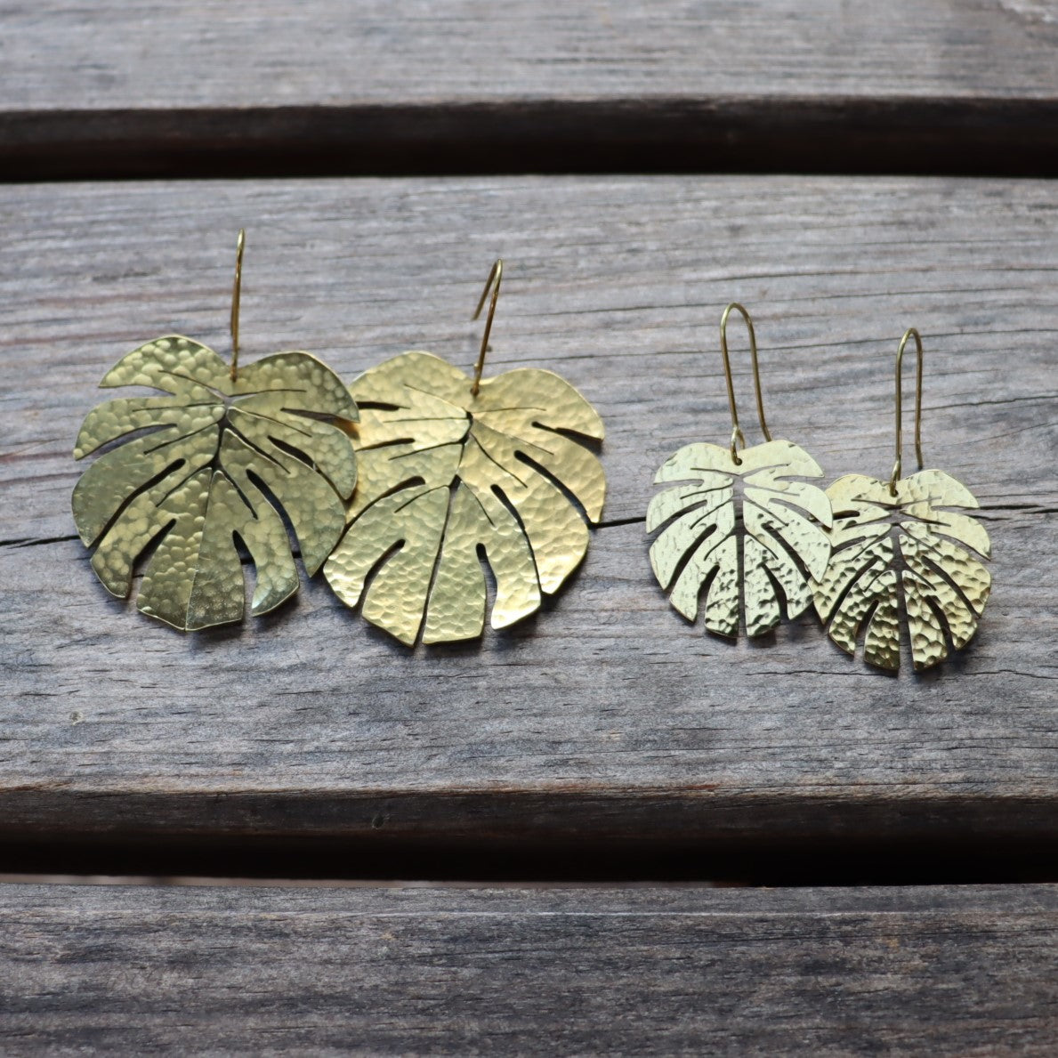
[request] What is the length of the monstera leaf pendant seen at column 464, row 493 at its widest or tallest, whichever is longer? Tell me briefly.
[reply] Best guess, 2.7 inches.
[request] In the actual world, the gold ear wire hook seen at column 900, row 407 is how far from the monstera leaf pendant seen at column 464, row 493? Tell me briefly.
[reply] Around 3.1 inches, point to point.
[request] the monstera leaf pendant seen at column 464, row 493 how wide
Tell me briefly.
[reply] Around 1.8 inches, I'd say.
